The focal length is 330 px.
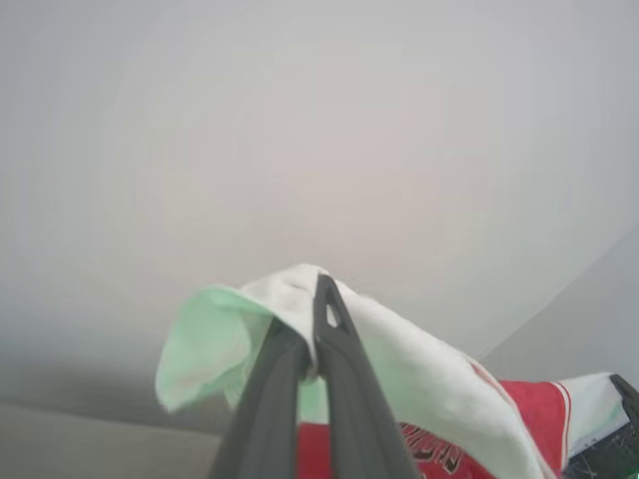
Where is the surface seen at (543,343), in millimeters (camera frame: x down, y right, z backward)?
(209, 448, -650)

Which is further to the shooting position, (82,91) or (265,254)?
(265,254)

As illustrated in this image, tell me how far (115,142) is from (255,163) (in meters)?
0.124

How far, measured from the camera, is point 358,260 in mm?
416

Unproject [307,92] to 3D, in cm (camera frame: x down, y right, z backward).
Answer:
(-13.5, -1.1, -29.5)

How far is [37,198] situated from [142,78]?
153mm

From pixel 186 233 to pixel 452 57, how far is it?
1.052ft

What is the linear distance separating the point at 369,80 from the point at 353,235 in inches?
6.77

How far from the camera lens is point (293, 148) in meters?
0.320

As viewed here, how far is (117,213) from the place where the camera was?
1.032ft

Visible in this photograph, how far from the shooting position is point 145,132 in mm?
282

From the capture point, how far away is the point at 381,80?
0.303 m

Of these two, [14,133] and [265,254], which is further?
[265,254]

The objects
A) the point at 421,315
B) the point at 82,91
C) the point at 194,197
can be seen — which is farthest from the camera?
the point at 421,315

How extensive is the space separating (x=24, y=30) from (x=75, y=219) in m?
0.162

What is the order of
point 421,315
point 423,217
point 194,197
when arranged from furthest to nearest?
point 421,315
point 423,217
point 194,197

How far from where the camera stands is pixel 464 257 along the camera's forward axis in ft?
1.509

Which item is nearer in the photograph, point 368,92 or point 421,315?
point 368,92

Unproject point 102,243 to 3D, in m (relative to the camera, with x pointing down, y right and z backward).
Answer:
(0.004, -0.224, -0.329)

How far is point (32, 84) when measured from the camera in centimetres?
24.3

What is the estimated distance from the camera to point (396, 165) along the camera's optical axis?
0.356 metres

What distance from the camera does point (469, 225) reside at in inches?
16.92

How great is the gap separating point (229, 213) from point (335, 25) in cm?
20.2
